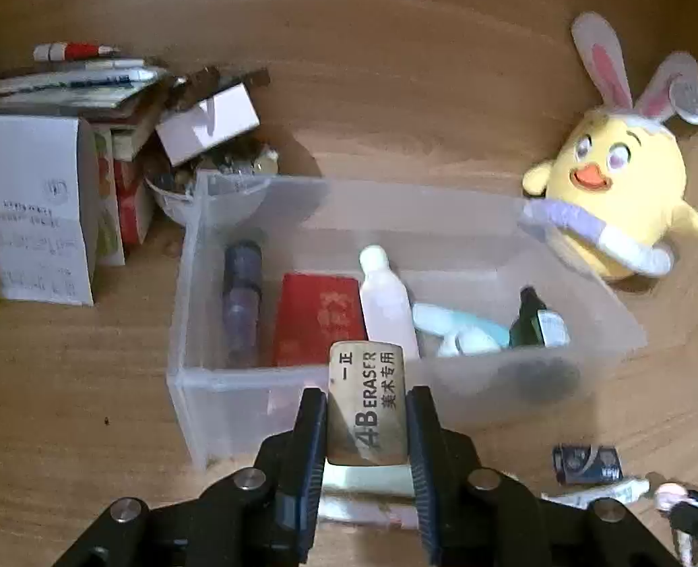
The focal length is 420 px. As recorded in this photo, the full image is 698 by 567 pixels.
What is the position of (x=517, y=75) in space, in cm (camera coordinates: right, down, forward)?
(16.9, -21.4, 36.1)

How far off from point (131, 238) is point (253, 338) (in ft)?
0.45

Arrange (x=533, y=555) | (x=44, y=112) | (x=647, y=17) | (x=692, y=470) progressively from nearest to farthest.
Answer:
(x=533, y=555), (x=44, y=112), (x=692, y=470), (x=647, y=17)

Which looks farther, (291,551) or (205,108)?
(205,108)

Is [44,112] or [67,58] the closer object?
[44,112]

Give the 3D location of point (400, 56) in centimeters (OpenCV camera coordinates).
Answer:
(4.4, -20.7, 33.5)

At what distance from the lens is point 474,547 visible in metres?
0.06

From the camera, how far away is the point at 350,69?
33.6 cm

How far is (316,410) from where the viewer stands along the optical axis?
0.11 m

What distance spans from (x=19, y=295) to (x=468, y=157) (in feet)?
1.43

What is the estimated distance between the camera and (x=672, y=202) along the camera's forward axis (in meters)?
0.29

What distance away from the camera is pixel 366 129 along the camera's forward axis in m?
0.38

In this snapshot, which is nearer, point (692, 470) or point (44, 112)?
point (44, 112)

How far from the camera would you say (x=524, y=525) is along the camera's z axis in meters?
0.06

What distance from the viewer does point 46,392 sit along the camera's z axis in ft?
0.62

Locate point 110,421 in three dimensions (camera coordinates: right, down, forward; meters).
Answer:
(-0.130, 0.073, 0.189)

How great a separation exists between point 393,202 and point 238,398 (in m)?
0.19

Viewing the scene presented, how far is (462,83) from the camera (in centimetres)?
36.1

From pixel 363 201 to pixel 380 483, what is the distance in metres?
0.19

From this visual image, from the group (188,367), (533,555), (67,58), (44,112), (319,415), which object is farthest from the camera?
(67,58)

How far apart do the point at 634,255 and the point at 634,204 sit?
4.8cm

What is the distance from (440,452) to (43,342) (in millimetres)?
255

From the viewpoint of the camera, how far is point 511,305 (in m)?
0.33
